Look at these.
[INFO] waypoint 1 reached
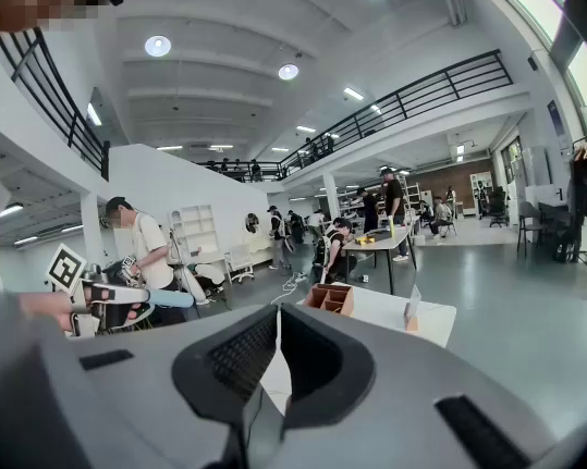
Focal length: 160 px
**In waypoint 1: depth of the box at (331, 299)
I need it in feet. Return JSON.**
{"answer_ft": 2.4}

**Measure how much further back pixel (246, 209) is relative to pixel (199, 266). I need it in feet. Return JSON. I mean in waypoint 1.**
{"answer_ft": 5.0}

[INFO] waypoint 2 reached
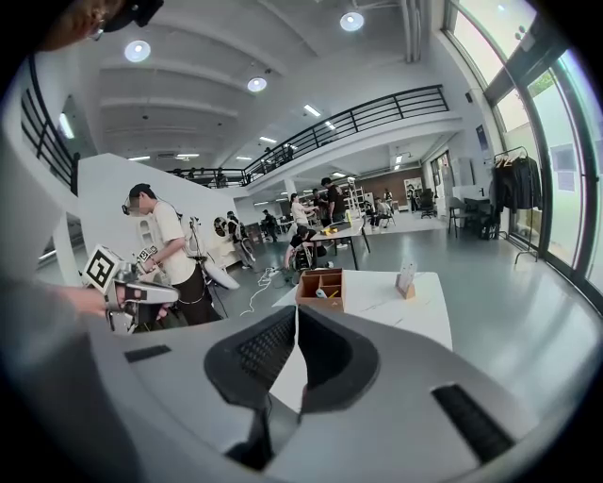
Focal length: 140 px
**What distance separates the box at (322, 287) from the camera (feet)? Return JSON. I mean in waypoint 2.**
{"answer_ft": 1.9}

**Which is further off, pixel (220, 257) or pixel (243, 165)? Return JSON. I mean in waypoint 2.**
{"answer": "pixel (243, 165)"}

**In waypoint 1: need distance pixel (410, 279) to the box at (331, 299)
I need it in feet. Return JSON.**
{"answer_ft": 7.0}

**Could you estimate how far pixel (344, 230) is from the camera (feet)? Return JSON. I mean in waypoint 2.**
{"answer_ft": 6.1}

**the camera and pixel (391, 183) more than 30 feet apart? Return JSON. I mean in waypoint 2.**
{"answer": false}

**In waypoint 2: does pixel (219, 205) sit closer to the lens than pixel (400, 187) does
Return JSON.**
{"answer": true}

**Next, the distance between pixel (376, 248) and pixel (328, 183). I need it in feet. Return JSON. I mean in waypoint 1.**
{"answer_ft": 11.8}

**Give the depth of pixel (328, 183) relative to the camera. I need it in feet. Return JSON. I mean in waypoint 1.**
{"answer_ft": 15.7}

